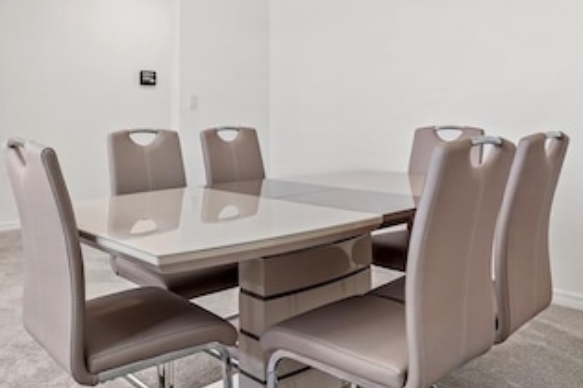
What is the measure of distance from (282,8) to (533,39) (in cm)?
223

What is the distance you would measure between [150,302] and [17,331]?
1360 mm

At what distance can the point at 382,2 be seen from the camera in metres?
3.90

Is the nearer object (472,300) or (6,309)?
(472,300)

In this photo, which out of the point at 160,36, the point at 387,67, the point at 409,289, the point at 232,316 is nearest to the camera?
the point at 409,289

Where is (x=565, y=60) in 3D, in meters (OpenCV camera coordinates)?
(1.51, -0.76, 3.09)

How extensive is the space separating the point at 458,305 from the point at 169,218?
0.78m

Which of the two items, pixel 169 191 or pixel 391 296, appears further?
pixel 169 191

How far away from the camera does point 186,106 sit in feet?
14.0

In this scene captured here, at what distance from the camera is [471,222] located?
1293mm

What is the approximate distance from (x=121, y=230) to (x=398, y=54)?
9.68 ft

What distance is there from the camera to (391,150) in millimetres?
3966

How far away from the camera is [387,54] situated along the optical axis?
12.8 feet

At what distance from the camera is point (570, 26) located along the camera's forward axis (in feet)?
10.0

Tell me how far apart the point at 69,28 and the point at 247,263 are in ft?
13.3

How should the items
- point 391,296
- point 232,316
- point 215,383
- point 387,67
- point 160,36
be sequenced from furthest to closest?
point 160,36, point 387,67, point 232,316, point 215,383, point 391,296

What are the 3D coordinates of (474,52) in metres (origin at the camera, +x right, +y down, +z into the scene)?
(1.15, -0.91, 3.45)

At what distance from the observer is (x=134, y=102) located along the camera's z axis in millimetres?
5399

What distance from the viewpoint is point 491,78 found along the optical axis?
339 cm

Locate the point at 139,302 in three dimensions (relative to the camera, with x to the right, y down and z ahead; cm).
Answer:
(-46, 32, 165)

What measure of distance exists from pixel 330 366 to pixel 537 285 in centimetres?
80

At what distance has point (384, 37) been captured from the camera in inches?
154
